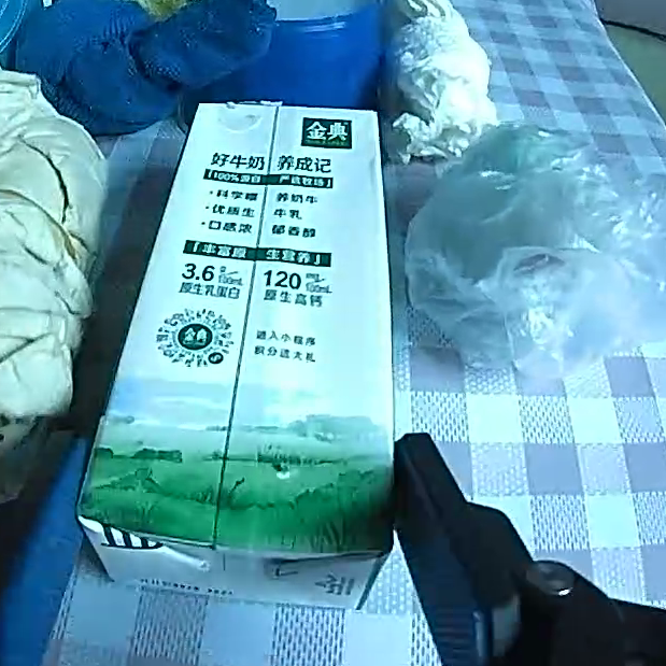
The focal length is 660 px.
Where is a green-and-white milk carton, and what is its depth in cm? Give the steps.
Position in the image: (260, 333)
Edge pixels: (123, 343), (391, 360)
Size in pixels = √((391 - 123)² + (360 - 343)²) = 269 px
Actual size ≈ 5.0 cm
Depth = focal length × actual size / size in pixels = 660 × 5.0 / 269 = 12.3 cm
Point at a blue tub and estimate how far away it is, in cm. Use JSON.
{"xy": [314, 22], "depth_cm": 20.1}
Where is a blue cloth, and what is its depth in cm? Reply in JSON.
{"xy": [133, 53], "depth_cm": 21.0}
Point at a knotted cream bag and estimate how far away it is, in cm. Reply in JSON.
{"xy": [3, 279], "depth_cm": 12.9}
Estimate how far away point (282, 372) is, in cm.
11.7
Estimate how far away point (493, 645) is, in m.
0.067
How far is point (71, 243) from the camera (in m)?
0.160
